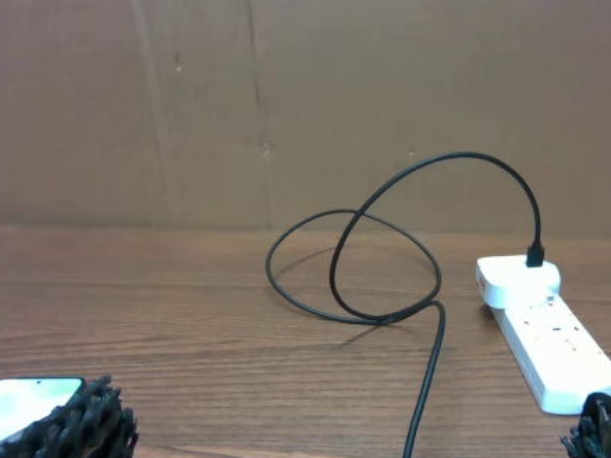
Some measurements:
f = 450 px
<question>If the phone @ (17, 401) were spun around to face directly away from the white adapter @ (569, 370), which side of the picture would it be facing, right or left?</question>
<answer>left</answer>
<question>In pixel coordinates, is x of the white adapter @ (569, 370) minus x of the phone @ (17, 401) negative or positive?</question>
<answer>positive</answer>
